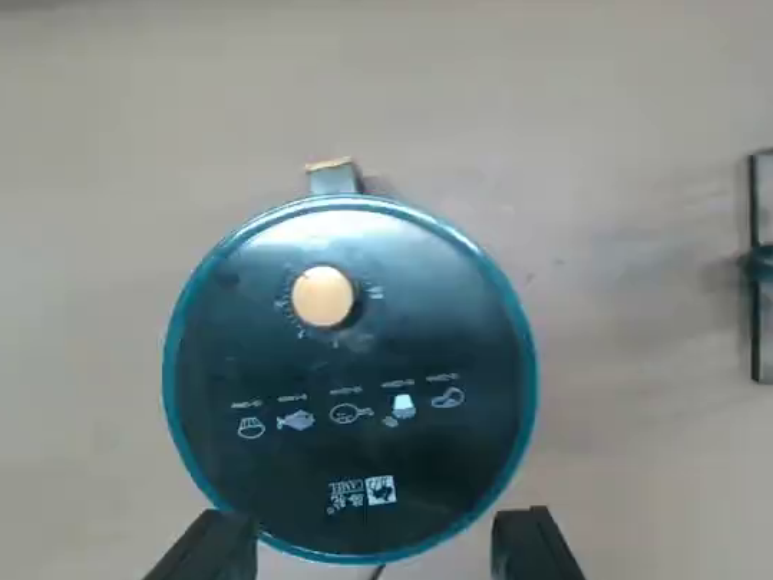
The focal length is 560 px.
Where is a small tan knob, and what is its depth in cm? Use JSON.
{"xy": [324, 292], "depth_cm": 27.9}
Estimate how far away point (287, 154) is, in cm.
54.4
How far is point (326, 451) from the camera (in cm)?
31.0
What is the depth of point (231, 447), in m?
0.31
